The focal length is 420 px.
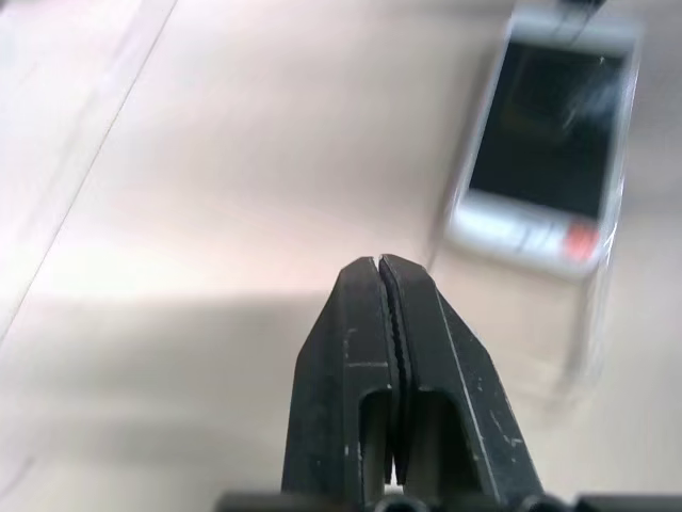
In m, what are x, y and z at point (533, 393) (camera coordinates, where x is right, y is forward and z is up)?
(0.060, 0.131, -0.043)

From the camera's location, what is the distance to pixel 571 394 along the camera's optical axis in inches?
5.09

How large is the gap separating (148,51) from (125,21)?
1.50 inches

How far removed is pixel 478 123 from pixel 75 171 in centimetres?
18.6

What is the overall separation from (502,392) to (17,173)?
0.236m

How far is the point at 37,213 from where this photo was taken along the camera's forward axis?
18.7 centimetres

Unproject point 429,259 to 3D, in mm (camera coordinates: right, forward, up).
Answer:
(33, 155, -1)

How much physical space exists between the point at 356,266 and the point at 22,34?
295mm

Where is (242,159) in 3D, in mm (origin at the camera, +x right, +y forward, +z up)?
(-44, 188, 44)

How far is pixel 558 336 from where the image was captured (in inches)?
5.43

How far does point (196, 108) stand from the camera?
207 mm

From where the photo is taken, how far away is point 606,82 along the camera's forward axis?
17.6 cm

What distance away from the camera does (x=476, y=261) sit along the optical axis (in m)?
0.153

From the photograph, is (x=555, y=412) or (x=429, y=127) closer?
(x=555, y=412)

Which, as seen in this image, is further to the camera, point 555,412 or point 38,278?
point 38,278

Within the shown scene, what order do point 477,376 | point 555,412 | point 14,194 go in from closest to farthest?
point 477,376
point 555,412
point 14,194

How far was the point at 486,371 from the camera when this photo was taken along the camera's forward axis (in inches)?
2.52

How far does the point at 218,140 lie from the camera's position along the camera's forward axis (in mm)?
195

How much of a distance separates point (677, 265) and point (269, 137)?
0.167 meters

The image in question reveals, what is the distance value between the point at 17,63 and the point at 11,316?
167 mm

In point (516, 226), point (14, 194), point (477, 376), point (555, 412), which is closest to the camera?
point (477, 376)

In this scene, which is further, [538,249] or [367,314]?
[538,249]

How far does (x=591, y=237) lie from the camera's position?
0.151m
